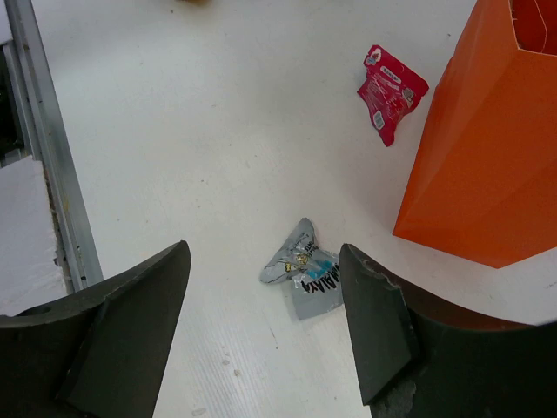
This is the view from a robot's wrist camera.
Camera-to-spot at pixel (309, 138) range (cm)? -> Roughly 42.6 centimetres.
Camera-to-spot at pixel (41, 15) range (cm)? -> Roughly 56.1 centimetres.
Camera-to-spot at pixel (170, 281) range (cm)? -> Roughly 12.3 centimetres.
Camera-to-spot at pixel (104, 243) range (cm)? -> Roughly 41.0 centimetres.
Camera-to-spot at pixel (219, 345) range (cm)? -> Roughly 35.6 centimetres.
Camera-to-spot at pixel (34, 177) range (cm)? -> Roughly 45.3 centimetres.
Give me the range from the camera to the spot at pixel (6, 259). Use cm. -> Roughly 41.6 centimetres.
